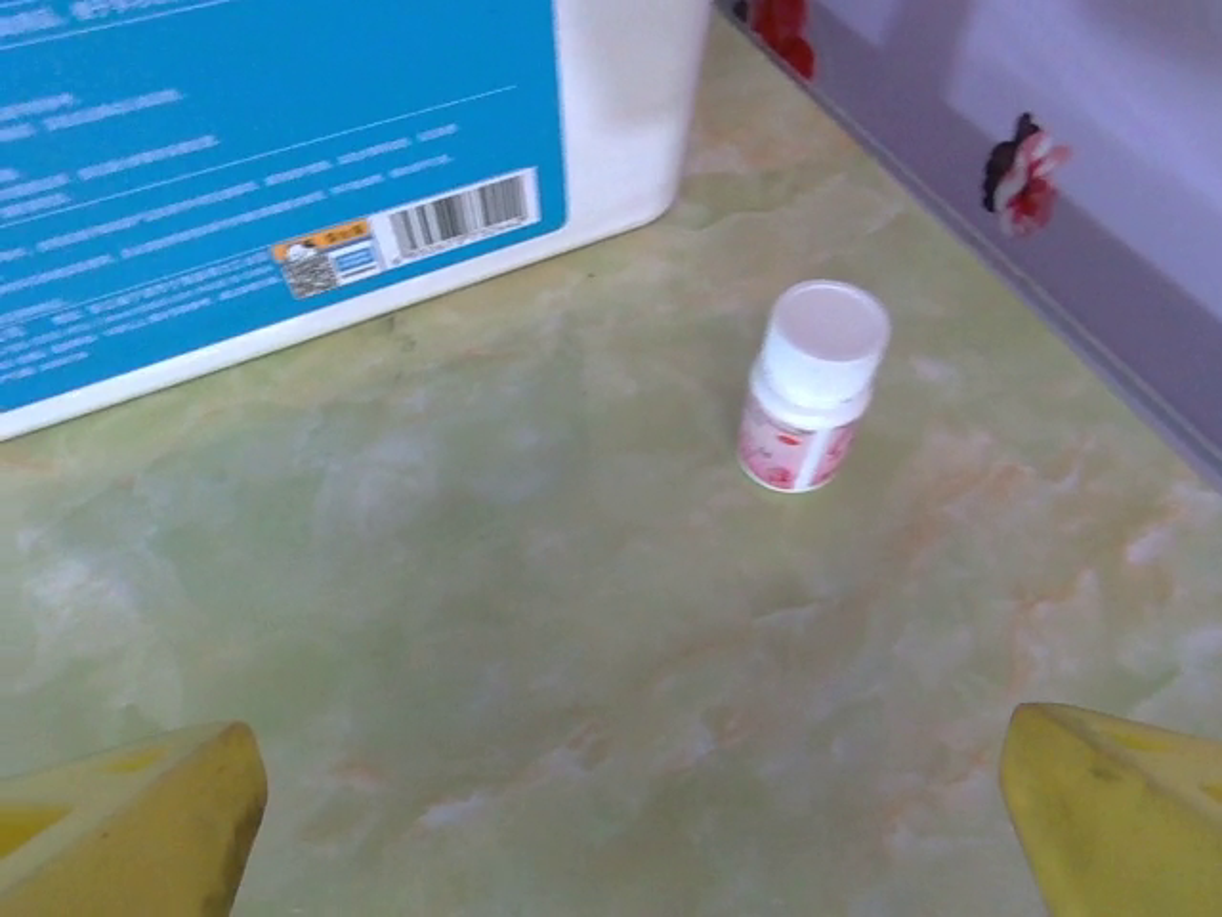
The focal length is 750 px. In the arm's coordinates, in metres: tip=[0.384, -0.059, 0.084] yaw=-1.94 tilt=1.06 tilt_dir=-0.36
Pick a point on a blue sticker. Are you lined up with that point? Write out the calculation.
Blue sticker: pixel (226, 167)
Spot straight below the gripper: (637, 845)
Gap right in the picture: about -0.089 m
Gap up in the picture: about 0.128 m
Picture right, in the arm's axes = (cos(yaw), sin(yaw)) = (cos(-1.94), sin(-1.94)) = (-0.361, -0.933)
Picture up, in the arm's axes = (-sin(yaw), cos(yaw)) = (0.933, -0.361)
Move = gap right * picture right + gap up * picture up = -0.089 * (-0.361, -0.933) + 0.128 * (0.933, -0.361) = (0.152, 0.037) m
Goal = tip + move = (0.384, -0.059) + (0.152, 0.037) = (0.536, -0.022) m
Distance to move = sqrt(0.152^2 + 0.037^2) = 0.156 m
Lined up (within 0.02 m)? 0.156 >= 0.02, so no
